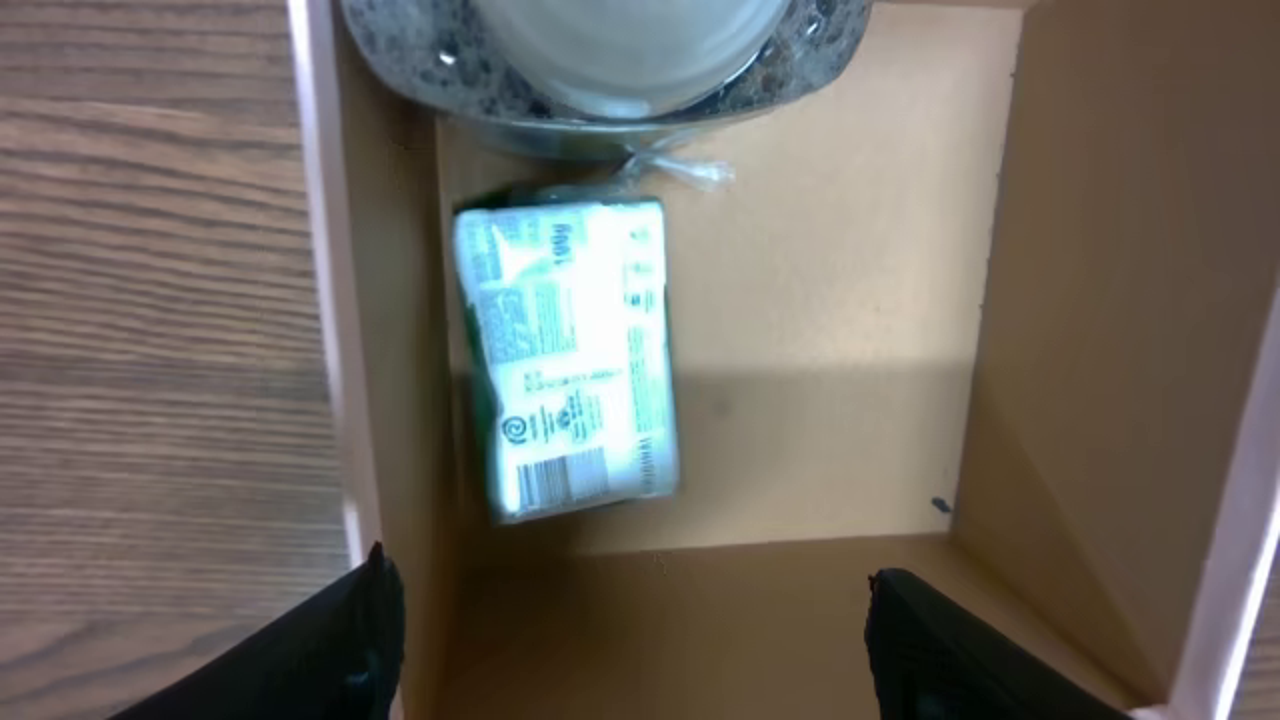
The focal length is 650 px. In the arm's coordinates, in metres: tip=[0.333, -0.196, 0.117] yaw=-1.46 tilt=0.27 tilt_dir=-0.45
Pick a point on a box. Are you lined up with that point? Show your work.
Box: at (975, 317)
Spot straight below the gripper: (591, 406)
Error right in the image ~ 0.135 m
Error up in the image ~ 0.020 m
Image right, in the arm's axes = (cos(yaw), sin(yaw)) = (cos(-1.46), sin(-1.46)) = (0.111, -0.994)
Image up, in the arm's axes = (-sin(yaw), cos(yaw)) = (0.994, 0.111)
Move = error right * image right + error up * image up = 0.135 * (0.111, -0.994) + 0.020 * (0.994, 0.111) = (0.035, -0.132) m
Goal = tip + move = (0.333, -0.196) + (0.035, -0.132) = (0.368, -0.328) m
Length of the move = sqrt(0.035**2 + (-0.132)**2) = 0.137 m
Lined up (within 0.02 m)? 0.137 >= 0.02, so no
